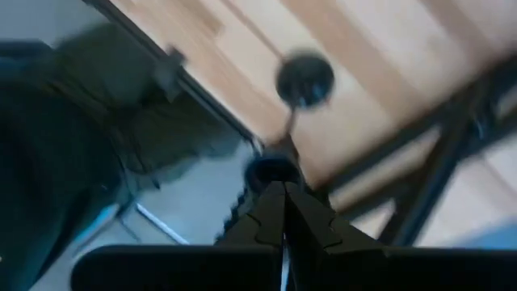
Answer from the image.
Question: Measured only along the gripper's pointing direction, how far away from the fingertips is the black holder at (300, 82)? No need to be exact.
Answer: To be level with the black holder at (300, 82), the gripper must still advance 22 cm.

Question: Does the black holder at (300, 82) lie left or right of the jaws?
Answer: From the hand's current position, the black holder at (300, 82) is to the right.

